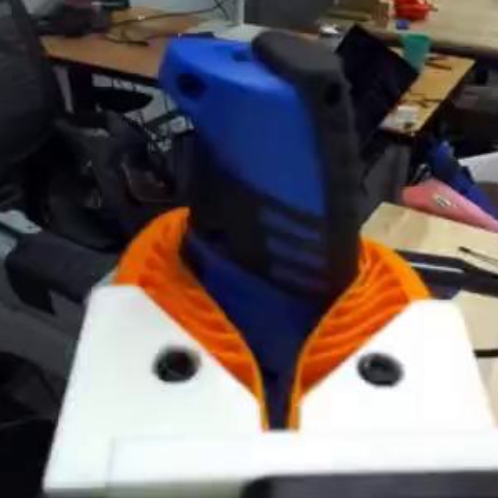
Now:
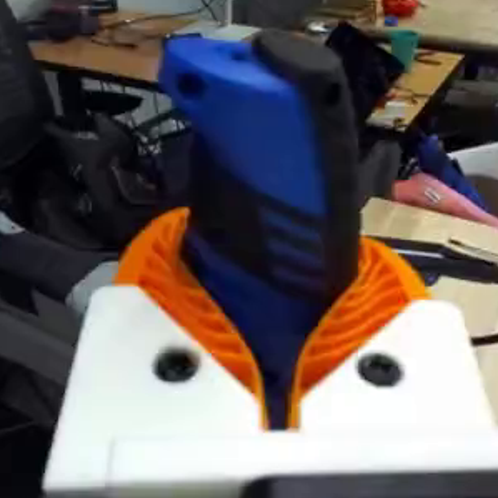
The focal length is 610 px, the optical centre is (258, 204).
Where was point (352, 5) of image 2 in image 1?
[364, 8]
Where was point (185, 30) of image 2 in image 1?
[197, 29]
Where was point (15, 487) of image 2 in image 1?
[18, 480]
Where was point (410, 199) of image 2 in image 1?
[420, 204]
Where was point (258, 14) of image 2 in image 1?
[270, 14]
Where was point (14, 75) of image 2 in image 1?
[25, 71]
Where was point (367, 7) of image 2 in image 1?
[379, 10]
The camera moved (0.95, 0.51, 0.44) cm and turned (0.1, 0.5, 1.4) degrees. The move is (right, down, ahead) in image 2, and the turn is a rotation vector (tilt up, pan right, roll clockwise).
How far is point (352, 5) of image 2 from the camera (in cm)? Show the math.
In image 1: (364, 8)
Lens distortion: small
With the camera's turn undone = (364, 8) rotated by (-0.1, -0.5, -1.4) degrees = (354, 7)
Disparity in x = 354 - 352 = 2 px, too small to triangulate
Depth ≈ 225.2 cm
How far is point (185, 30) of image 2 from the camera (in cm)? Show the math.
In image 1: (197, 29)
Lens distortion: small
With the camera's turn undone = (197, 29) rotated by (-0.1, -0.5, -1.4) degrees = (187, 32)
Disparity in x = 187 - 185 = 2 px, too small to triangulate
Depth ≈ 205.1 cm
